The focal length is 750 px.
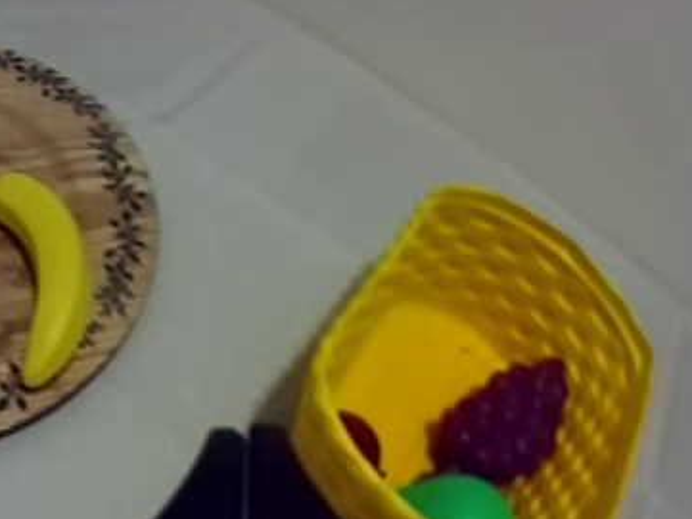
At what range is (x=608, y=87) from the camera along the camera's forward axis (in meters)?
0.572

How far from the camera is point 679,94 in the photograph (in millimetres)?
553

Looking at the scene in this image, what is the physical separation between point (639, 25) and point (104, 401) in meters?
0.474

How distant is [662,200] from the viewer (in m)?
0.602

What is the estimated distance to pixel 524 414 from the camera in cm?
42.5

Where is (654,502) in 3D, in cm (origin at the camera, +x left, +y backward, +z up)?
(-22.9, -49.3, -17.5)

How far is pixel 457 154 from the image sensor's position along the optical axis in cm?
61.4

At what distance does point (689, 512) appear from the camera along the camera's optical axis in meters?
0.501

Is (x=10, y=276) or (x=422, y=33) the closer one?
(x=10, y=276)

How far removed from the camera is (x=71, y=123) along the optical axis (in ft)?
1.508

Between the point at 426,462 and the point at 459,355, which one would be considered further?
the point at 459,355

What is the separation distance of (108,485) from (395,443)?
16.9 cm

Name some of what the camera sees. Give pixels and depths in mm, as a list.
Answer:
- green fruit (464, 512): 361 mm

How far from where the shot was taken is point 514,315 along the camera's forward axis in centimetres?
48.6

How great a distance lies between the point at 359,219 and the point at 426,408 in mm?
146

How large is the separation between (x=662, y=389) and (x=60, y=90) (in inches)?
20.01

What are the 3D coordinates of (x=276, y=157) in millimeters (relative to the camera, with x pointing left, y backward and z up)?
(49, -526, 72)

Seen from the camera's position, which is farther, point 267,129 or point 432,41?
point 432,41
